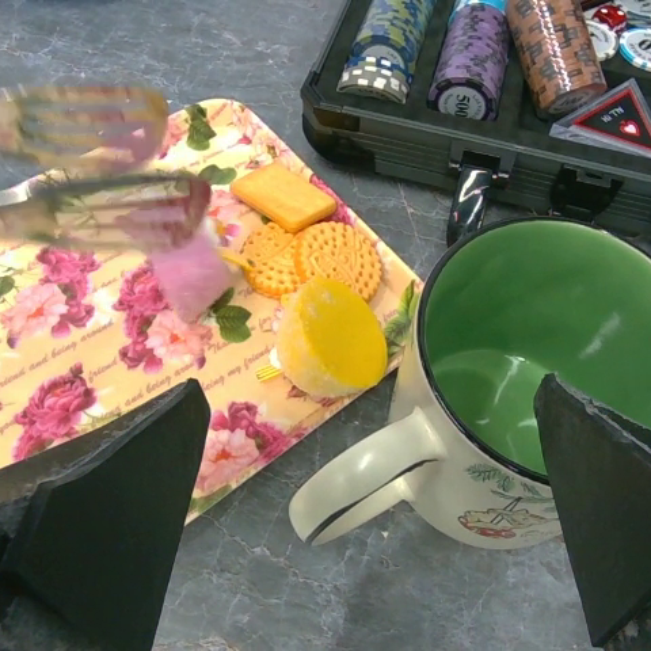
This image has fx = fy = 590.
Getting the yellow treat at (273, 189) to the green-lined mug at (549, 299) means moving it which way on screen, right or left?

right

Considering only the image's vertical axis, to reach the green-lined mug, which way does the yellow treat need to move?

down

